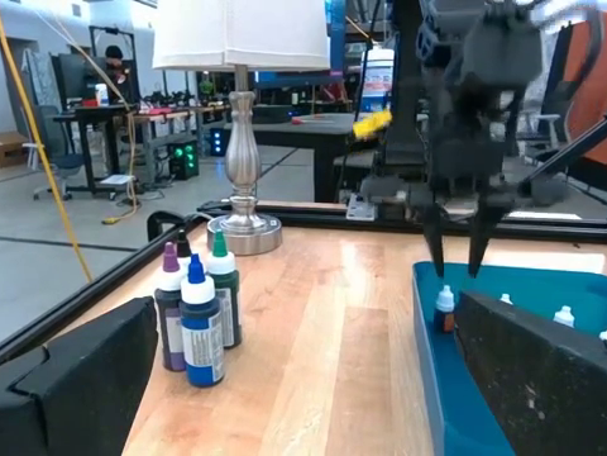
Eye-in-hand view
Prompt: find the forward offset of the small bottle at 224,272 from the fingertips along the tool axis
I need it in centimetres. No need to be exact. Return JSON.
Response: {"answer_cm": 26}

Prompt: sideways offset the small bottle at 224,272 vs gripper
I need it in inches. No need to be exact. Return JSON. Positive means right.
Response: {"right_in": -2}

